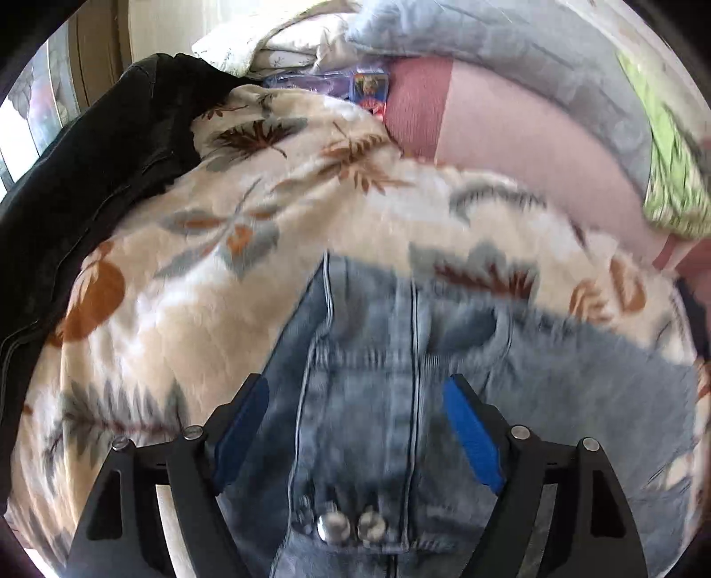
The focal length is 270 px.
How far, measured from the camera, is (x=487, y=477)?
6.1 centimetres

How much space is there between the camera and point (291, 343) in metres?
0.166

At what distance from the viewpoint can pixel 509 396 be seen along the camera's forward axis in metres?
0.144

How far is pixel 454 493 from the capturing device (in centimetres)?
10.6

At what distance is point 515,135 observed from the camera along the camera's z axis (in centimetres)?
31.7

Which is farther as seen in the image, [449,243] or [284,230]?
[449,243]

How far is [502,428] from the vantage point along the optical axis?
7.1cm

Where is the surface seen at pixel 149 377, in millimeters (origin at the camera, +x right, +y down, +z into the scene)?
(-128, 45, 132)

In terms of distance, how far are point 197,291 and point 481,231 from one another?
27.6 centimetres

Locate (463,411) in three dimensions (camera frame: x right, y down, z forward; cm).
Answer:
(3.9, 3.8, 8.7)

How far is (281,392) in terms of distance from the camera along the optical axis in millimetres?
148

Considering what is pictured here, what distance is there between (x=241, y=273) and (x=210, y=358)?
0.060m

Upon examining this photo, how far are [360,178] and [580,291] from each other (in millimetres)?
296

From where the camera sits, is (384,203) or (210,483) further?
(384,203)

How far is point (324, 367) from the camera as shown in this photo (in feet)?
0.503

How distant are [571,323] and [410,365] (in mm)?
196

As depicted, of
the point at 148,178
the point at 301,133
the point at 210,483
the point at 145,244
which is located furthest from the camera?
the point at 301,133

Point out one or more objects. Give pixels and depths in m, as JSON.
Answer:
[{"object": "cream blanket", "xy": [187, 311], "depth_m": 0.146}]
